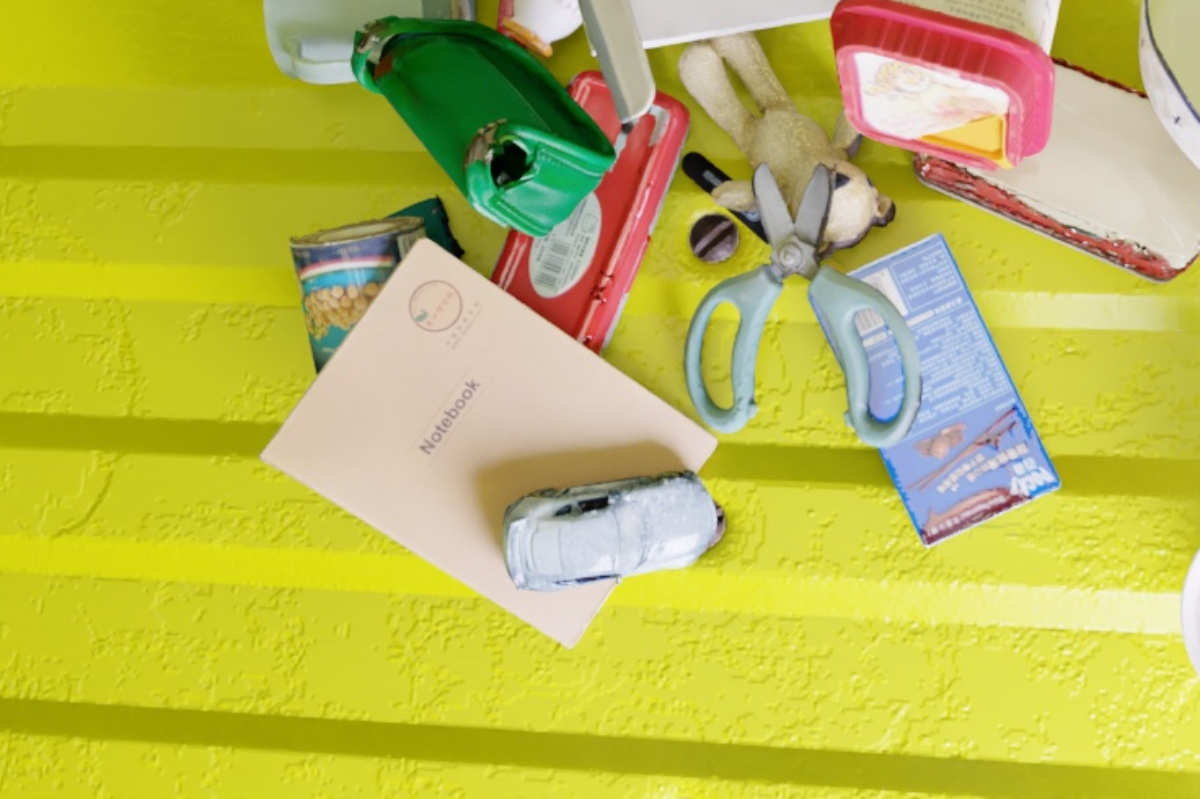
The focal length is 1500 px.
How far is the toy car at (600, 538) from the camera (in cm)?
83.0
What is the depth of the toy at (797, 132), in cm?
86.4
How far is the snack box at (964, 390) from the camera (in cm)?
84.1
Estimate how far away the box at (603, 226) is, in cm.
88.2
